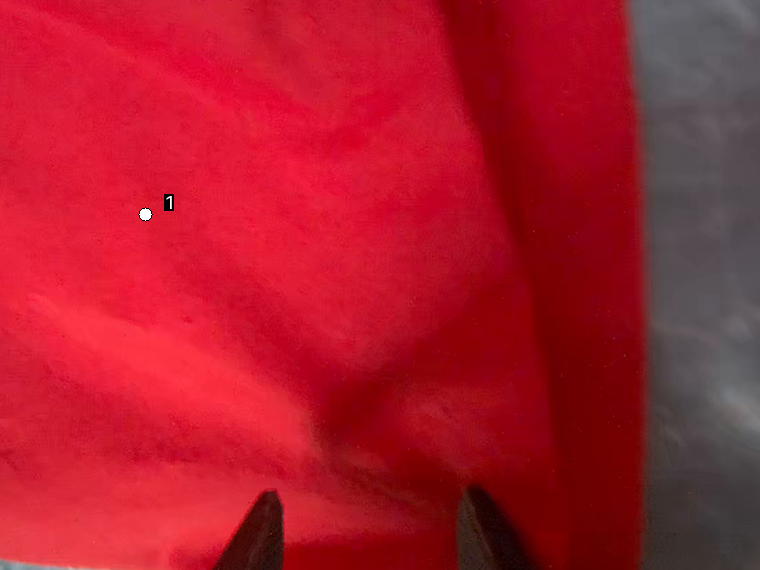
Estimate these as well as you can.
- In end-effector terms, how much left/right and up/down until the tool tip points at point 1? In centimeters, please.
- left 4.9 centimeters and up 4.8 centimeters
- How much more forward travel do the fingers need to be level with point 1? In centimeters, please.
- 3.7 centimeters
